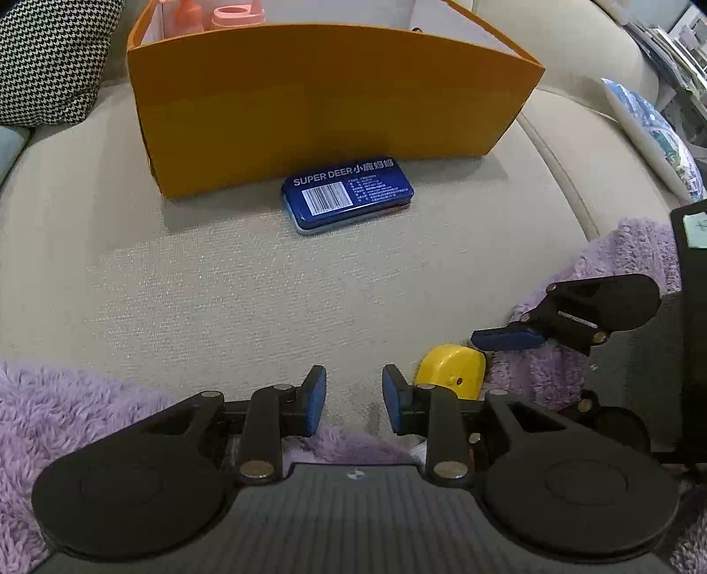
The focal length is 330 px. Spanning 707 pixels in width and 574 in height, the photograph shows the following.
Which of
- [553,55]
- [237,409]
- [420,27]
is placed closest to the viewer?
[237,409]

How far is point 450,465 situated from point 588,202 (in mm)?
387

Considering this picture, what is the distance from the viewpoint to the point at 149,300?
0.151 m

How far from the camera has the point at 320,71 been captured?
0.460 ft

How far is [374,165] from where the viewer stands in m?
0.219

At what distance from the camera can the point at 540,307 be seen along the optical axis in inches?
6.92

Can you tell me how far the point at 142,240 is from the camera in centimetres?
16.2

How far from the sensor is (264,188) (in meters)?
0.201

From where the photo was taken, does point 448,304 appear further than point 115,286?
Yes

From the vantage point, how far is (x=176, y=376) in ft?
0.465

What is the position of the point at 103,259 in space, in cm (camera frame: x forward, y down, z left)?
(15.0, -1.8, 15.4)

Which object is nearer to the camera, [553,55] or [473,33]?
[473,33]

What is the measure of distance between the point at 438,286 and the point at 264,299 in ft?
0.361

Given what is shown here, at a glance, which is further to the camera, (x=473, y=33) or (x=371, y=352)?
(x=473, y=33)

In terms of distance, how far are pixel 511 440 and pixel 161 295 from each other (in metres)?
0.172

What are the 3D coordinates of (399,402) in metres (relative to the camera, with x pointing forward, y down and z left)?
(0.099, 0.036, -0.012)

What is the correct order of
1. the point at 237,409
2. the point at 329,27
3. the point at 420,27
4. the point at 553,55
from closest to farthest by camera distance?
the point at 237,409
the point at 329,27
the point at 420,27
the point at 553,55

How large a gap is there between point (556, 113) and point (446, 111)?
0.363 meters

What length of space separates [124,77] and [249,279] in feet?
0.917

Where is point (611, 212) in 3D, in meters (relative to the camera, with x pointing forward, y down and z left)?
(0.332, -0.102, -0.328)

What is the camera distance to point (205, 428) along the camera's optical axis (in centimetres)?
6.9

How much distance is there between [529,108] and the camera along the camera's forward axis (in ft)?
1.234

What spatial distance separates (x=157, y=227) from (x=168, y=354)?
3.09 inches
